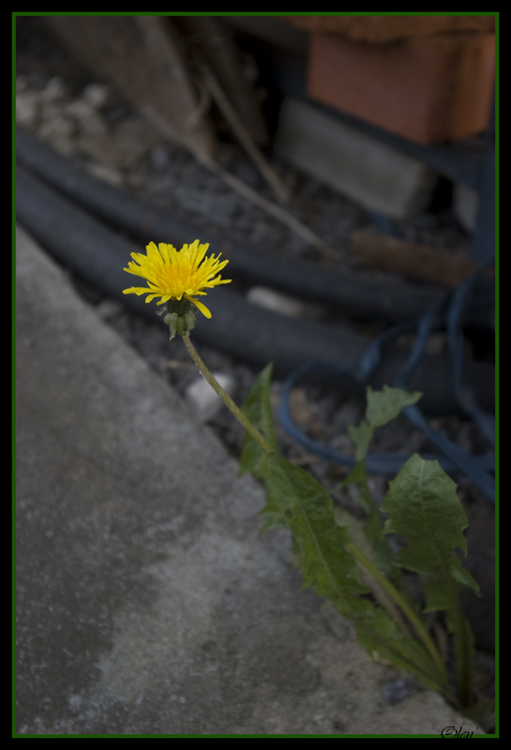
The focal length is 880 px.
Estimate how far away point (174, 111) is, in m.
0.72
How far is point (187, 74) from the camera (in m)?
0.69
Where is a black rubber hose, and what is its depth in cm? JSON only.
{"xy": [230, 308], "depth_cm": 52.9}
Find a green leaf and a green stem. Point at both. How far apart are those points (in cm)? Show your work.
Green leaf: pixel (429, 529), depth ≈ 33.2 cm
Green stem: pixel (402, 606), depth ≈ 34.9 cm
Gap in the image plane ≈ 3.4 cm
Depth gap = 34.9 - 33.2 = 1.7 cm
Straight-line distance = sqrt(gap in the image plane^2 + depth gap^2) = sqrt(3.4^2 + 1.7^2) = 3.8 cm
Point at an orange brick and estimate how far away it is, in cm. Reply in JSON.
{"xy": [409, 82], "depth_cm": 56.3}
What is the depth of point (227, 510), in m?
0.43
